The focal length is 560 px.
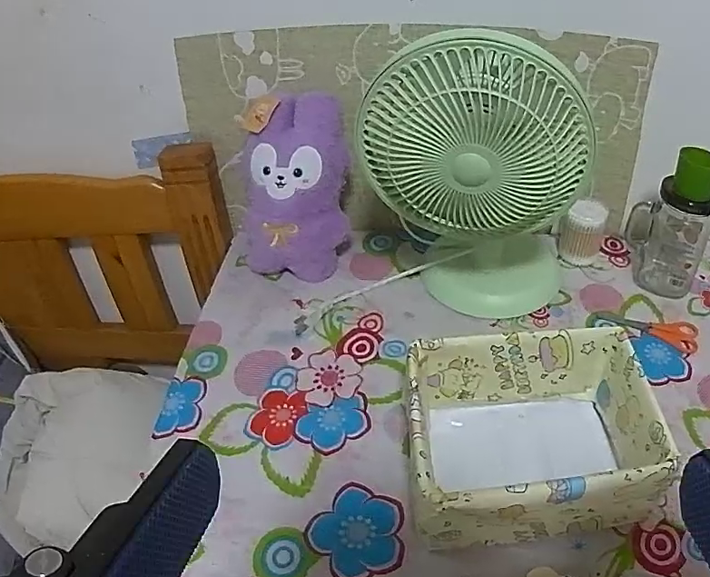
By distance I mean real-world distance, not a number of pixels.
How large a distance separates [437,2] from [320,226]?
297 millimetres

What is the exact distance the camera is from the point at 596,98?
61.8 centimetres

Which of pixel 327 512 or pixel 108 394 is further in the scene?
pixel 108 394

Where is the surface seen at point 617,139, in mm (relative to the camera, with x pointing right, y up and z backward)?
(336, 196, -649)

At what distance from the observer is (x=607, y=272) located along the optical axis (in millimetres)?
666

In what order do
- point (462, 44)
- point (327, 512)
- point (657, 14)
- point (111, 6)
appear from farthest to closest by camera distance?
point (111, 6) → point (657, 14) → point (327, 512) → point (462, 44)

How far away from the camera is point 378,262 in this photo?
0.719 m

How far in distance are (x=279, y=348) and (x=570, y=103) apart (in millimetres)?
394

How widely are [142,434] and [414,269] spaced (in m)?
0.386

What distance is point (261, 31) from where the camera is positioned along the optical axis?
0.615 m

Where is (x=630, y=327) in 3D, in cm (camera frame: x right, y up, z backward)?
(31.7, -4.6, -59.0)

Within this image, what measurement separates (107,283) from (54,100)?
310 mm

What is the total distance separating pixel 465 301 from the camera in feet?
2.090

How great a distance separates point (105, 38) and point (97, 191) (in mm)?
215

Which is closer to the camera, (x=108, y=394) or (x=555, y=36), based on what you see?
(x=555, y=36)

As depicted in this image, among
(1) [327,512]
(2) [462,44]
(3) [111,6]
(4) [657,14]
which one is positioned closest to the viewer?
(2) [462,44]

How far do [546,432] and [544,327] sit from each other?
15.3cm

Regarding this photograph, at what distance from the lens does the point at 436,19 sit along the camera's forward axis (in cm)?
58.4

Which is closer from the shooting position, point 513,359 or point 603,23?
point 513,359

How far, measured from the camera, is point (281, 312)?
663mm

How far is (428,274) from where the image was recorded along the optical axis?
2.225 feet

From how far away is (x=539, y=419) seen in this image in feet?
1.633

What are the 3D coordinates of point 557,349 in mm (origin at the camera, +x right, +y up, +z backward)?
(179, -55, -470)
